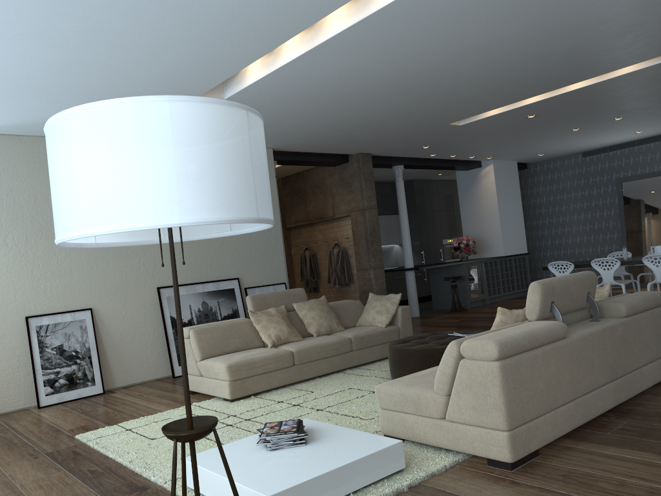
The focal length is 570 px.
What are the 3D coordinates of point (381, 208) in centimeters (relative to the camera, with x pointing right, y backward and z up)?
(121, -1370, 93)

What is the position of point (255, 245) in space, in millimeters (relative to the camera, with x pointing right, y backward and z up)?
(-1069, -8212, 32)

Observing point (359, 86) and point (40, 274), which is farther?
point (40, 274)

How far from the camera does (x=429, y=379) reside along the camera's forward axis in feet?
12.1

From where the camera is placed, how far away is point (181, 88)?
5396 mm

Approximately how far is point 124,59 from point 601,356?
414 centimetres

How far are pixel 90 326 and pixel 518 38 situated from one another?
5.46 metres

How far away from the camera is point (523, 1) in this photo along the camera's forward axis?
14.1 ft

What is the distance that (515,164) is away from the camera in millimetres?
12732

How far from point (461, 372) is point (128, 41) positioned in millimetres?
3308

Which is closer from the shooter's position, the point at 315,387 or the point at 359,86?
the point at 315,387

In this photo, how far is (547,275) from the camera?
13354 mm

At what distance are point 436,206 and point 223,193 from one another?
13072 millimetres

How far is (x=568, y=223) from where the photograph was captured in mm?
12890

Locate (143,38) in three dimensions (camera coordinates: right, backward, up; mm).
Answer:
(-1373, -4206, 1539)

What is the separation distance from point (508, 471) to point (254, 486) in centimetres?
135

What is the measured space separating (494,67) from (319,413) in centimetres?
382

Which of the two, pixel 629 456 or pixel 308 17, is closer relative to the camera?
pixel 629 456

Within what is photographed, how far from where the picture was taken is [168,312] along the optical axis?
23.7 ft

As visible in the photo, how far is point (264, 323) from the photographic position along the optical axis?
6.13m

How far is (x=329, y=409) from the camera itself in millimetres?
4669

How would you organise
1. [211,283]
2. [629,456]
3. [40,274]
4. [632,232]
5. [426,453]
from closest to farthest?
1. [629,456]
2. [426,453]
3. [40,274]
4. [211,283]
5. [632,232]

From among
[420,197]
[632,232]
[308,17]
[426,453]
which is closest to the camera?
[426,453]
